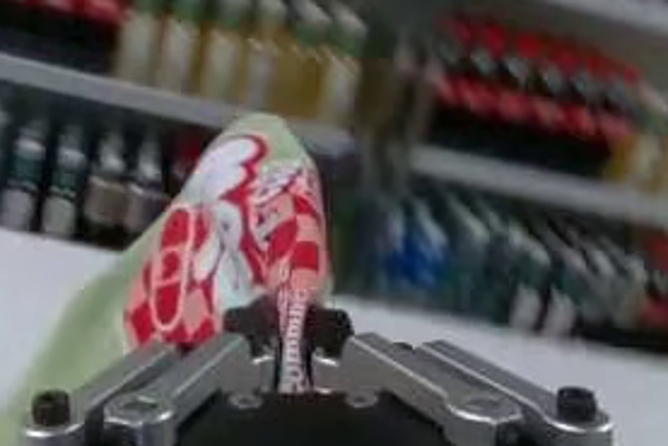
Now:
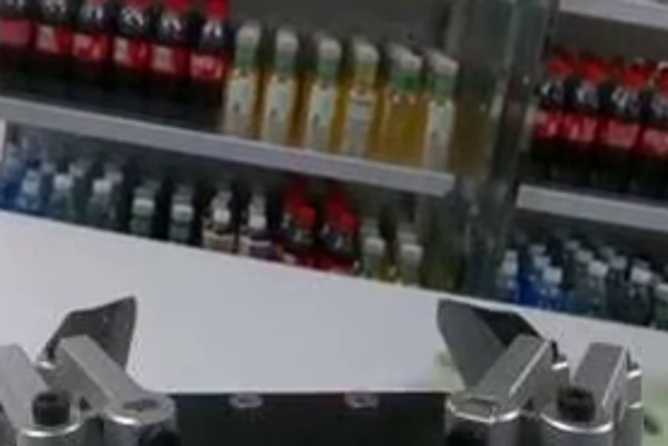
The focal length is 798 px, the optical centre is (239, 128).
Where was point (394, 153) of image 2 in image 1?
[293, 108]
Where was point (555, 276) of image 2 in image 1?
[441, 239]
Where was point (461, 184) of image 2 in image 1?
[357, 142]
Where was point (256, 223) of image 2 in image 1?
[148, 171]
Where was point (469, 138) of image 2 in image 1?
[368, 98]
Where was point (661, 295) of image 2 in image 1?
[535, 261]
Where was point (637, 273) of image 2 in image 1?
[516, 238]
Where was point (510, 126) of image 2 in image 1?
[410, 89]
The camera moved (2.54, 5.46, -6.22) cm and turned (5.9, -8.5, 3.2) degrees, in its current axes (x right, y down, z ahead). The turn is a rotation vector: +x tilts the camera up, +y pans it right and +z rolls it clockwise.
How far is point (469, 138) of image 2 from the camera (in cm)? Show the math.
In image 1: (368, 98)
Lens distortion: small
Without the rotation = (368, 98) rotated by (-5.9, 8.5, -3.2) degrees = (494, 170)
Shift in y = 170 - 138 = 32 px
Pixels from centre = 170 - 128 = 42 px
Depth = (focal length · move down - pixels from centre · move ahead) / shift = (798 · 5.46 - 42 · (-6.22)) / 32 = (4357.08 - (-261.24)) / 32 = 4618.32 / 32 = 144.3 cm
